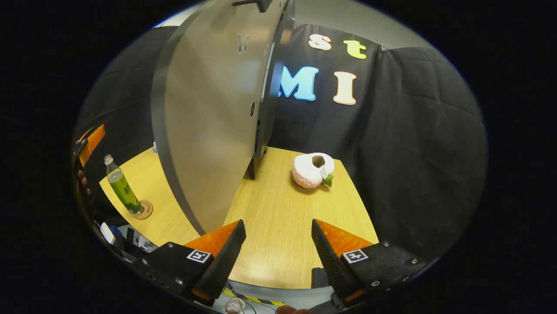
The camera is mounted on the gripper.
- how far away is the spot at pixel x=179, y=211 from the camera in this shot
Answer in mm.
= 307
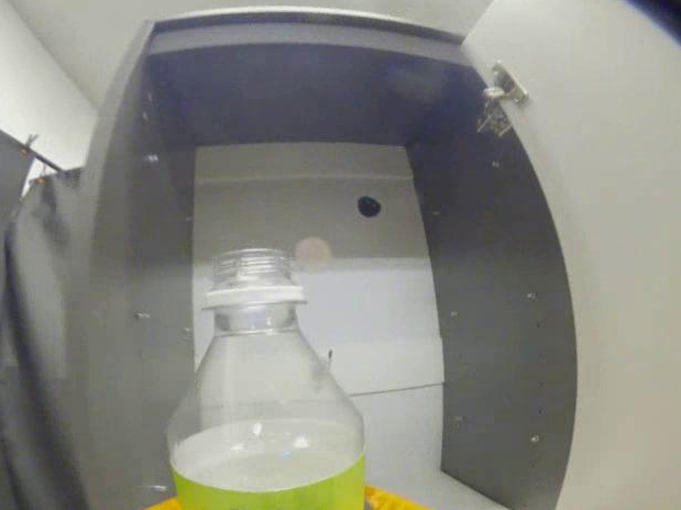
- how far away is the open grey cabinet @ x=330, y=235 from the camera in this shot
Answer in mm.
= 568
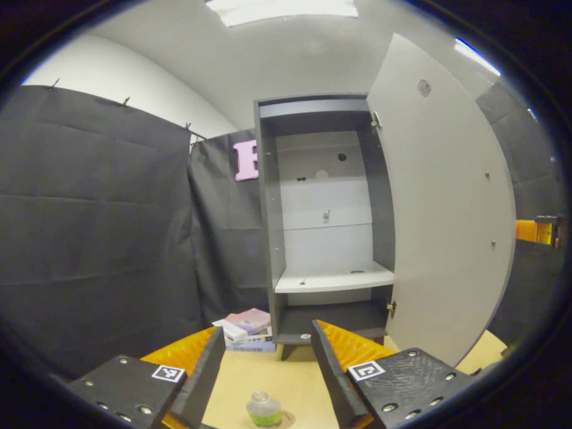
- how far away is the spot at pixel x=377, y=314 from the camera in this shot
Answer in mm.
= 647
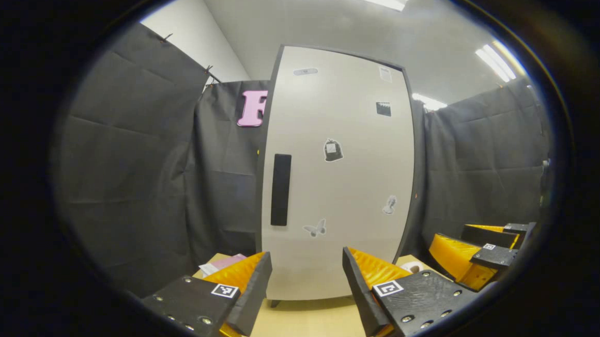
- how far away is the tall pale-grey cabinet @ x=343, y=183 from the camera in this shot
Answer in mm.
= 351
